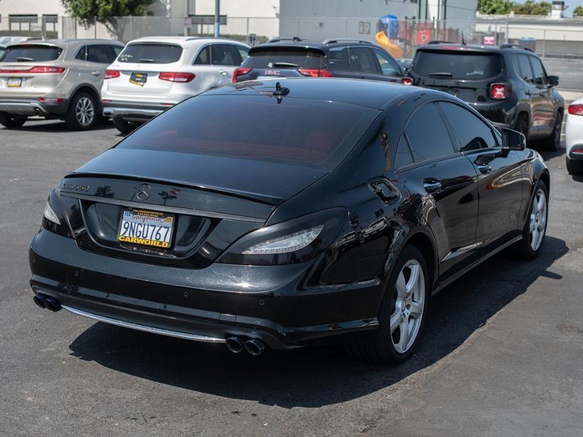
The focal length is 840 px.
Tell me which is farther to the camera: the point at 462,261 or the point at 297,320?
the point at 462,261

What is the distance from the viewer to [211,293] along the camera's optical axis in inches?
164

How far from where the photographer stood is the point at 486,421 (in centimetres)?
426

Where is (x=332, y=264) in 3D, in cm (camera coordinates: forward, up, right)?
(429, -24, 21)

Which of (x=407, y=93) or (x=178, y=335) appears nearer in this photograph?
(x=178, y=335)

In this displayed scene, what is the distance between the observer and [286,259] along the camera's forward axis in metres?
4.15

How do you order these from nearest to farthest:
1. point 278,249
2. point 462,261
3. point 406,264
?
1. point 278,249
2. point 406,264
3. point 462,261

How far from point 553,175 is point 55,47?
985cm

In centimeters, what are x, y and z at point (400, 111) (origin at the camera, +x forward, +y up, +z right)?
(533, 68, 69)

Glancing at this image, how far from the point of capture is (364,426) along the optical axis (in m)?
4.17

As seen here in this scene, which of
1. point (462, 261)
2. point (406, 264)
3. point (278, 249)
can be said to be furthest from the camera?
point (462, 261)

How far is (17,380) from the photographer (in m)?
4.61

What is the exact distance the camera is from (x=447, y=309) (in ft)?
20.1

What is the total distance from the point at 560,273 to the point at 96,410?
4.51 m

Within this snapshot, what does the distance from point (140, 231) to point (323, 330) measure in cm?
108

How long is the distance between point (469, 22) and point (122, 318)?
40.0 meters

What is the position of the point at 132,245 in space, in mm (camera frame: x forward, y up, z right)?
(4411, -139, -832)

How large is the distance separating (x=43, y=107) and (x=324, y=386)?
12.8 m

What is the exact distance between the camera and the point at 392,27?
1572 inches

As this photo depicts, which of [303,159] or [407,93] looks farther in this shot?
[407,93]

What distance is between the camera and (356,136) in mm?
4921

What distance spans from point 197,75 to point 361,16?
3819 centimetres

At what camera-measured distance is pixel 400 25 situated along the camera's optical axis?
3903 cm
